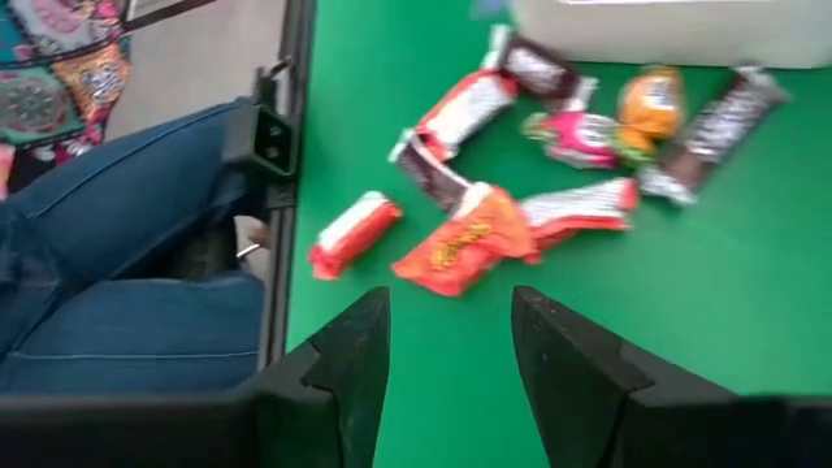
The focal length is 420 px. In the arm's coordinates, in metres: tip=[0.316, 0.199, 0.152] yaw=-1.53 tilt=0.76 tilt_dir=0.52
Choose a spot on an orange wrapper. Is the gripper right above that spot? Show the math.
Orange wrapper: at (484, 234)
Going straight down, the gripper lands at: (534, 339)
Gap right in the picture ≈ -0.021 m
Gap up in the picture ≈ 0.058 m
Picture right, in the arm's axes = (cos(yaw), sin(yaw)) = (cos(-1.53), sin(-1.53)) = (0.041, -0.999)
Picture up, in the arm's axes = (-sin(yaw), cos(yaw)) = (0.999, 0.041)
Move = gap right · picture right + gap up · picture up = -0.021 · (0.041, -0.999) + 0.058 · (0.999, 0.041) = (0.057, 0.023) m
Target = tip + move = (0.316, 0.199) + (0.057, 0.023) = (0.373, 0.222) m
Distance to move = √(0.057² + 0.023²) = 0.061 m
Lined up (within 0.02 m)? 0.061 ≥ 0.02, so no
